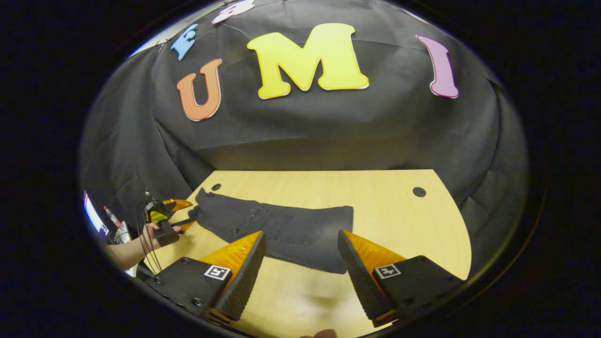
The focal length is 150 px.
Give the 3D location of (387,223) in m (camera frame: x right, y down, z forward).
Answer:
(0.246, 0.163, 0.360)

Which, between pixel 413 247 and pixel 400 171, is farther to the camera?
pixel 400 171

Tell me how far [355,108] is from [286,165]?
376 mm

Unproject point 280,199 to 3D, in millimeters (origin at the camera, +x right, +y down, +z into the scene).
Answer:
(-76, 107, 522)

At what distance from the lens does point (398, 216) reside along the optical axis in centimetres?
36.8

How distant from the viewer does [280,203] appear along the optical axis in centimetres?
50.6

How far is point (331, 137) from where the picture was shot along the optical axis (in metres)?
0.499

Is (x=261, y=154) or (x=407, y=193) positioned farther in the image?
(x=261, y=154)

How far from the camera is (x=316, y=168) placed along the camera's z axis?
616mm

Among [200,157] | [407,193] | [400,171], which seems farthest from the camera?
[200,157]

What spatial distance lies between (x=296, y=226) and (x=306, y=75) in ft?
1.693

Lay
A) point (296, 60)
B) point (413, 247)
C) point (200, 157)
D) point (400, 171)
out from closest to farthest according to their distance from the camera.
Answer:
point (413, 247) < point (296, 60) < point (400, 171) < point (200, 157)

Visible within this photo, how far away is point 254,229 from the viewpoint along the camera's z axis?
1.289 feet

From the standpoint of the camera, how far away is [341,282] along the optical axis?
0.245 m

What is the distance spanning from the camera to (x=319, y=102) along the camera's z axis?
428 millimetres

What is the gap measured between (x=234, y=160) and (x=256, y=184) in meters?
0.187

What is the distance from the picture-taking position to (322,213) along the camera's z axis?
1.401 feet

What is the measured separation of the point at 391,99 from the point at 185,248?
88.2cm

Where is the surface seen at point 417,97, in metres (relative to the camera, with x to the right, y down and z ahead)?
(0.373, -0.274, 0.318)

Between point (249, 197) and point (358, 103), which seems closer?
point (358, 103)

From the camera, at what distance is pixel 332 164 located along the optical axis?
58.4 cm

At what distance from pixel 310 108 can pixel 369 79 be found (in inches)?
8.78

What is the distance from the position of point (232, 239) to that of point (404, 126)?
67.9 cm
